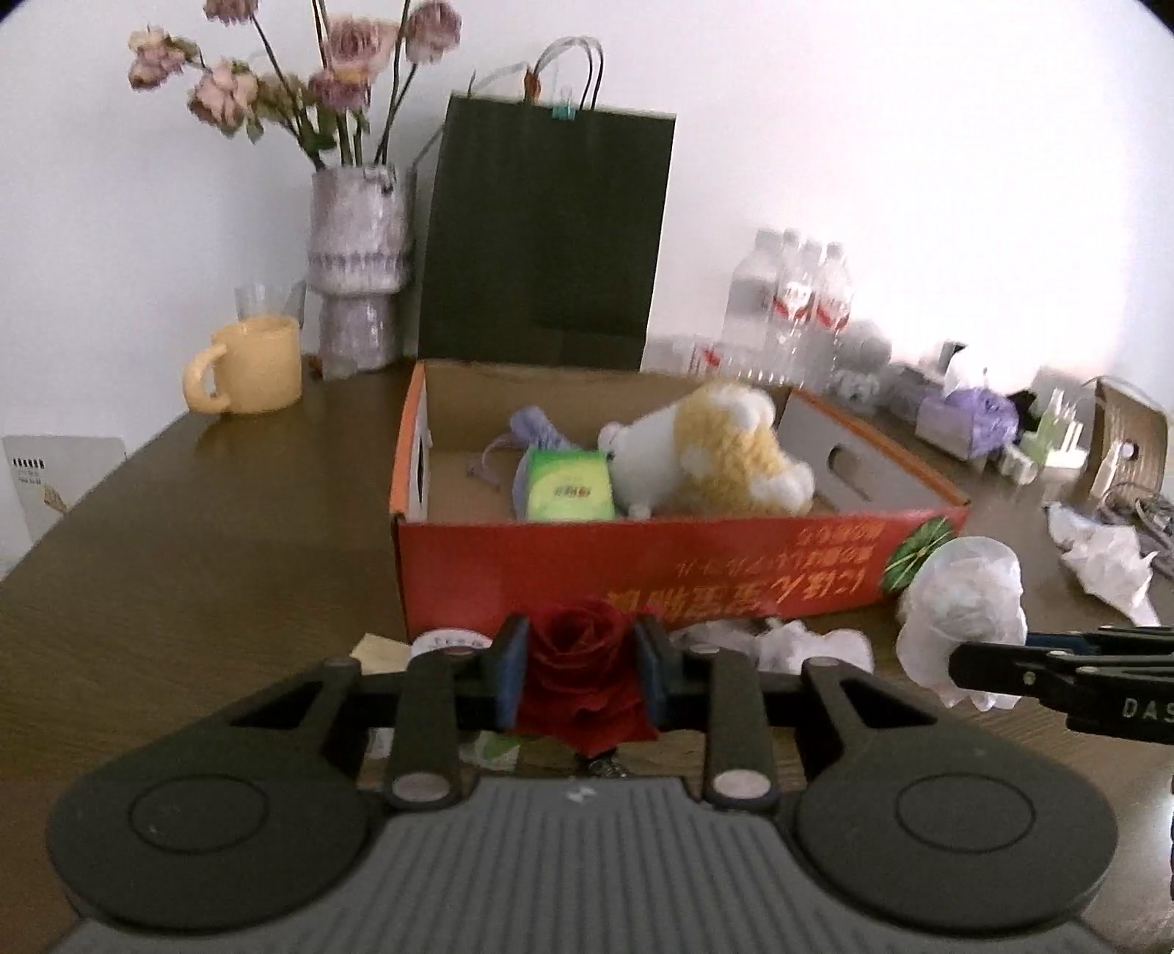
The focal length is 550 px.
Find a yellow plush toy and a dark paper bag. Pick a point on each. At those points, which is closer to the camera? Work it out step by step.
Yellow plush toy: pixel (711, 455), depth ≈ 29.9 cm
Dark paper bag: pixel (548, 210), depth ≈ 53.6 cm
Compare the depths: 29.9 < 53.6
Closer: yellow plush toy
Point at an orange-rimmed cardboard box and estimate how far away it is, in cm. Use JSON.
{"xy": [470, 564], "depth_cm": 21.4}
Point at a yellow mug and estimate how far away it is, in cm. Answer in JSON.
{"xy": [254, 356], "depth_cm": 43.7}
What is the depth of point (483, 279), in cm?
55.9
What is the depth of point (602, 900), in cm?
4.1
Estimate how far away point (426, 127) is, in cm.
56.1
